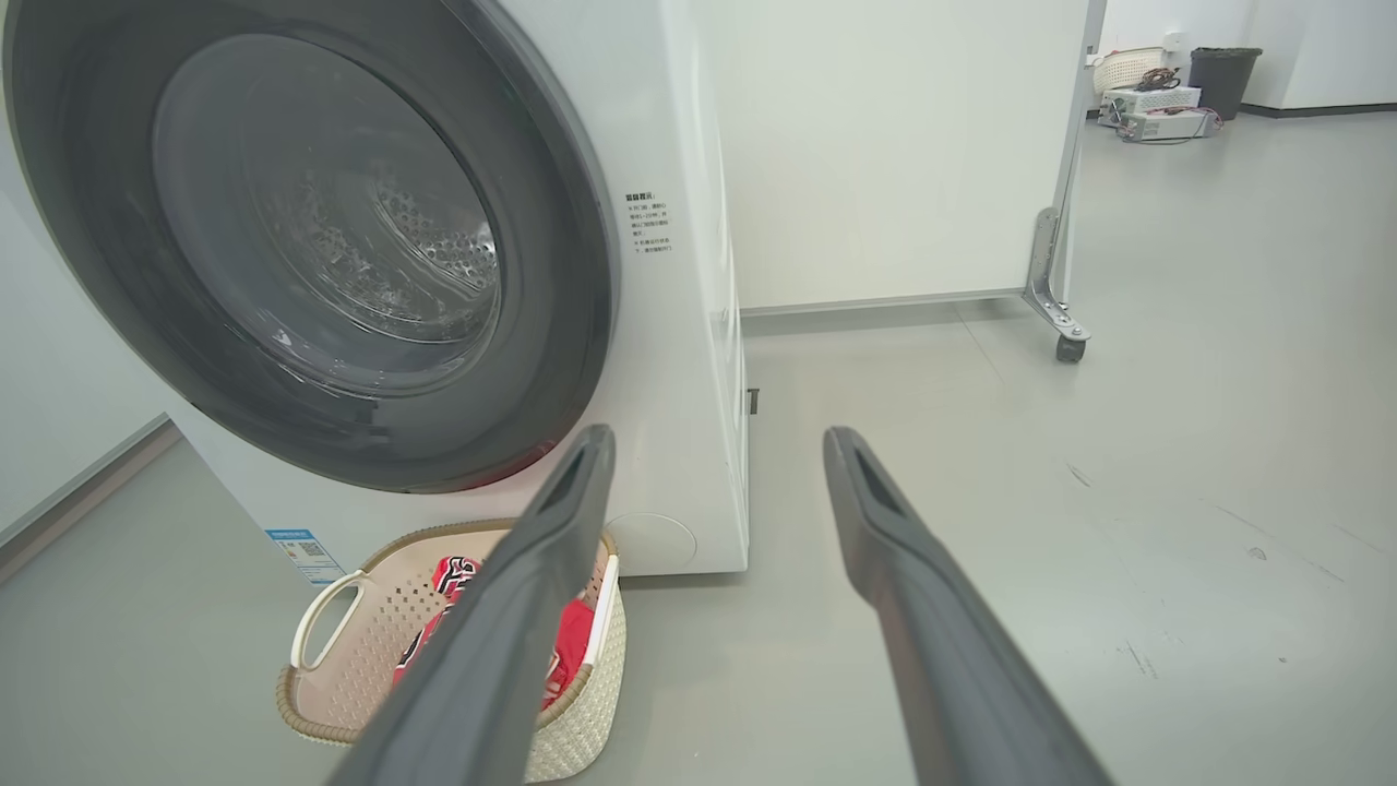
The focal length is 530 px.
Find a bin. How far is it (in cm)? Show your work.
Location: (1222, 66)
Endpoints: (1191, 65), (1245, 87)
Size in pixels = sqrt((1245 - 1191)**2 + (87 - 65)**2) = 58 px
Actual size ~ 21.8 cm
Distance = focal length * actual size / size in pixels = 530 * 21.8 / 58 = 199.2 cm
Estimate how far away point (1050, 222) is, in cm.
89.3
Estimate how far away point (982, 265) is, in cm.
94.5
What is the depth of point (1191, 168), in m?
1.61
